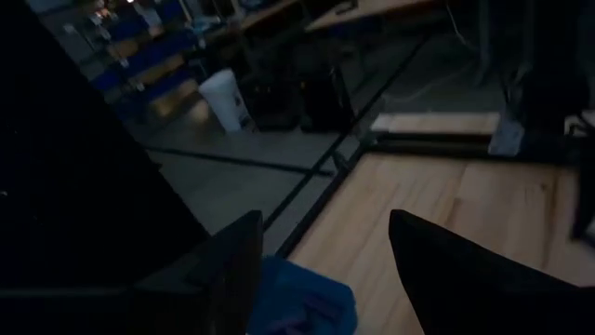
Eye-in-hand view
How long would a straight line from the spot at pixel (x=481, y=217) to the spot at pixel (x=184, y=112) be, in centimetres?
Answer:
514cm
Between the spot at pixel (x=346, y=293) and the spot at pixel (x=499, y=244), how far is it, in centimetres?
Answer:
25cm
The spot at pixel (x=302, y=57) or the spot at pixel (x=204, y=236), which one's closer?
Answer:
The spot at pixel (x=204, y=236)
